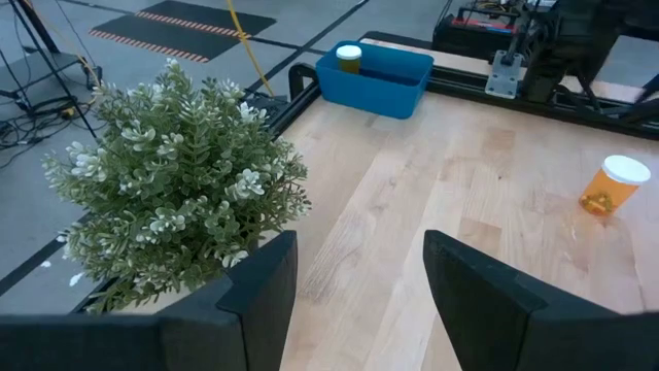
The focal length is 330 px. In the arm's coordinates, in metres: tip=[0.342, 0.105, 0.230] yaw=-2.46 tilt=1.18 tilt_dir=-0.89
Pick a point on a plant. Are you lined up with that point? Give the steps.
Plant: at (183, 184)
Where the gripper would land if lowered vertically: below the image
Gap right in the image ≈ -0.110 m
Gap up in the image ≈ 0.097 m
Image right, in the arm's axes = (cos(yaw), sin(yaw)) = (cos(-2.46), sin(-2.46)) = (-0.777, -0.630)
Image up, in the arm's axes = (-sin(yaw), cos(yaw)) = (0.630, -0.777)
Move = gap right * image right + gap up * image up = -0.110 * (-0.777, -0.630) + 0.097 * (0.630, -0.777) = (0.147, -0.006) m
Goal = tip + move = (0.342, 0.105) + (0.147, -0.006) = (0.489, 0.099) m
Length of the move = sqrt(0.147^2 + (-0.006)^2) = 0.147 m
Lined up (within 0.02 m)? 0.147 >= 0.02, so no
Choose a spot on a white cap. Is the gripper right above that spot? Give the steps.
White cap: at (625, 170)
Where the gripper would land if lowered vertically: below the image
Gap right in the image ≈ 0.328 m
Gap up in the image ≈ 0.227 m
Image right, in the arm's axes = (cos(yaw), sin(yaw)) = (cos(-2.46), sin(-2.46)) = (-0.777, -0.630)
Image up, in the arm's axes = (-sin(yaw), cos(yaw)) = (0.630, -0.777)
Move = gap right * image right + gap up * image up = 0.328 * (-0.777, -0.630) + 0.227 * (0.630, -0.777) = (-0.112, -0.383) m
Goal = tip + move = (0.342, 0.105) + (-0.112, -0.383) = (0.230, -0.278) m
Length of the move = sqrt((-0.112)^2 + (-0.383)^2) = 0.399 m
Lined up (within 0.02 m)? 0.399 >= 0.02, so no
